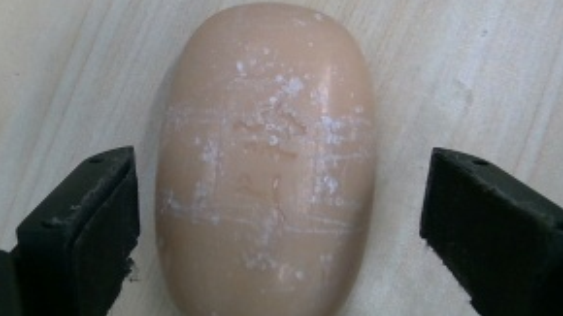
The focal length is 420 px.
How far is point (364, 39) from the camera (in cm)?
13.4
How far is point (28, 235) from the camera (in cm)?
6.4
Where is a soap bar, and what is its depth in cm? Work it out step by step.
Position in the image: (266, 175)
Edges: (160, 163), (374, 184)
Apparent size = √((374 - 160)² + (184 - 163)²) = 215 px
Actual size ≈ 5.7 cm
Distance from the camera = focal length · actual size / apparent size = 420 · 5.7 / 215 = 11.1 cm
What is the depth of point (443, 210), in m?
0.09
